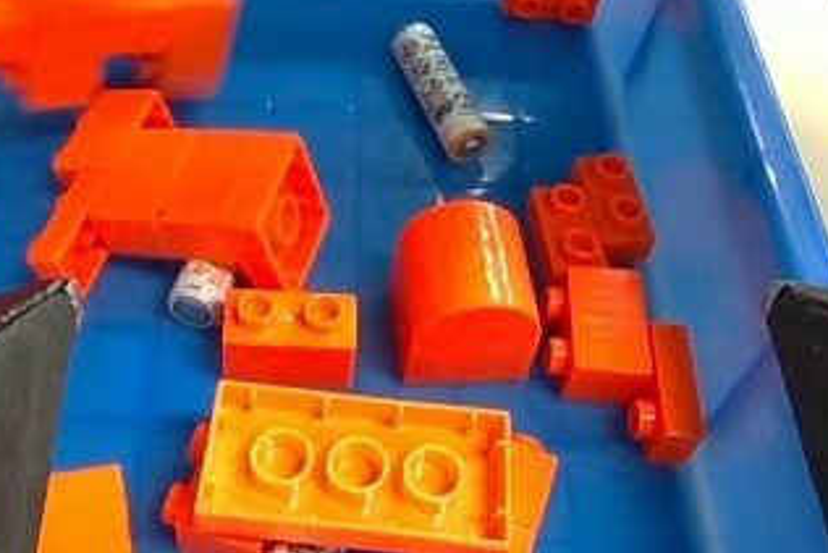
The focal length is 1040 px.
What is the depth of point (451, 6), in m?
0.325
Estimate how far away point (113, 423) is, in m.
0.230
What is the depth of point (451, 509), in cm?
20.3
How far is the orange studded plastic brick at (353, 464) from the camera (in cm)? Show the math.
Actual span ≈ 3.0 cm
Endpoints: (345, 546), (361, 398)
Span in pixels = sqrt((361 - 345)^2 + (546 - 398)^2) = 149 px
Depth = focal length * actual span / span in pixels = 1040 * 3.0 / 149 = 20.9 cm
